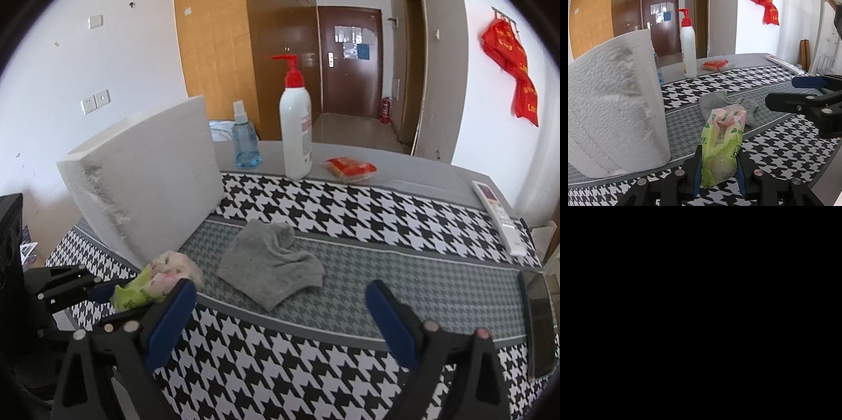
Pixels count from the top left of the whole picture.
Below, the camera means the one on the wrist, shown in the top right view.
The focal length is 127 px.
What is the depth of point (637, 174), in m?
0.138
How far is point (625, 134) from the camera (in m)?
0.096
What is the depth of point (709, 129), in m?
0.117
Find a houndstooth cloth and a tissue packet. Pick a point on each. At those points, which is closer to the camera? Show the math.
Houndstooth cloth: at (780, 153), depth ~ 16.8 cm
Tissue packet: at (723, 147), depth ~ 9.8 cm
Comparison: 9.8 < 16.8
Closer to the camera: tissue packet
